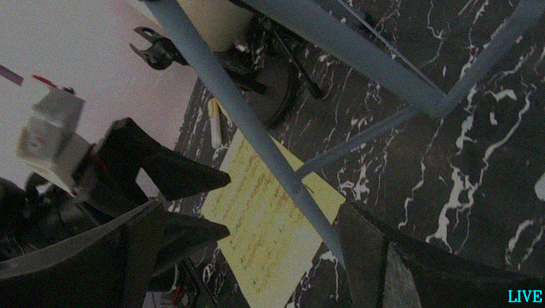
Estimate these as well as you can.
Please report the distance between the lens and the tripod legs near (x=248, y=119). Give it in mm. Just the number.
195

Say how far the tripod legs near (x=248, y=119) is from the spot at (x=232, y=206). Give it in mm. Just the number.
389

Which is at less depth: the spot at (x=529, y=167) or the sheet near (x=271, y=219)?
spot at (x=529, y=167)

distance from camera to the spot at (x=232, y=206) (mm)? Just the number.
564

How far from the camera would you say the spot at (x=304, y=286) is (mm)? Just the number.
390

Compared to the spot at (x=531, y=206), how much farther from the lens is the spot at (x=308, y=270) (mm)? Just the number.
152

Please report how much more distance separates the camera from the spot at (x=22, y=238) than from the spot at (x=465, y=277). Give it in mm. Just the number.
222

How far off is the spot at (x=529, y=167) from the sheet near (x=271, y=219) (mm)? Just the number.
307

